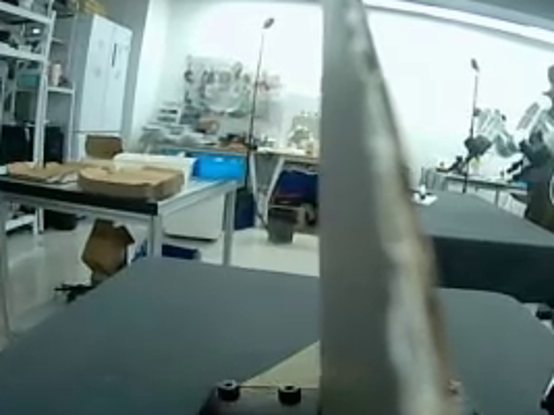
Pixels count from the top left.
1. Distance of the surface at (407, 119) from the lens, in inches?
182.8 inches
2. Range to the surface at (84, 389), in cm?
37.2 centimetres
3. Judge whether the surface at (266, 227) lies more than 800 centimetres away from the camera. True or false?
False
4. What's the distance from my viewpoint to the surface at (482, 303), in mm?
672 millimetres
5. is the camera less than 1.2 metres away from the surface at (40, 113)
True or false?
False
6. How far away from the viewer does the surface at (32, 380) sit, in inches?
14.3 inches
